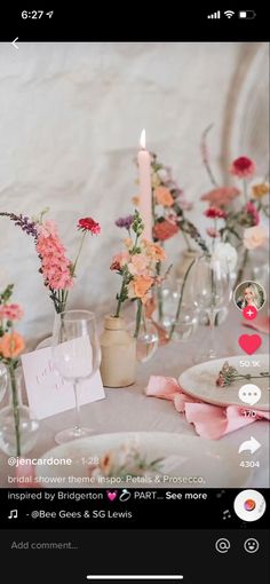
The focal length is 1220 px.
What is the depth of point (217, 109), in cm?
283.1
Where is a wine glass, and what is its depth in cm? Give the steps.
Location: (76, 358)
Endpoints: (73, 439), (76, 310)
Span in pixels = sqrt((76 - 73)**2 + (439 - 310)**2) = 129 px
True span ~ 18.8 cm
Distance from the camera = focal length * true span / span in pixels = 1220 * 18.8 / 129 = 177.8 cm
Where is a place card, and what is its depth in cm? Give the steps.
Location: (54, 386)
Endpoints: (23, 371), (102, 399)
Span in pixels = sqrt((102 - 23)**2 + (399 - 371)**2) = 84 px
True span ~ 13.1 cm
Distance from the camera = focal length * true span / span in pixels = 1220 * 13.1 / 84 = 190.3 cm
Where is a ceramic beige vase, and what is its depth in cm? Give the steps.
Location: (117, 354)
Endpoints: (114, 316), (119, 386)
Span in pixels = sqrt((119 - 114)**2 + (386 - 316)**2) = 70 px
True span ~ 11.6 cm
Distance from the camera = focal length * true span / span in pixels = 1220 * 11.6 / 70 = 202.2 cm
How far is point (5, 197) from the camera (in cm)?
202.0
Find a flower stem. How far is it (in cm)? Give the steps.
Location: (15, 407)
Endpoints: (12, 361), (18, 455)
Span in pixels = sqrt((18 - 12)**2 + (455 - 361)**2) = 94 px
True span ~ 13.4 cm
Distance from the camera = focal length * true span / span in pixels = 1220 * 13.4 / 94 = 173.9 cm
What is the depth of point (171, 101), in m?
2.719
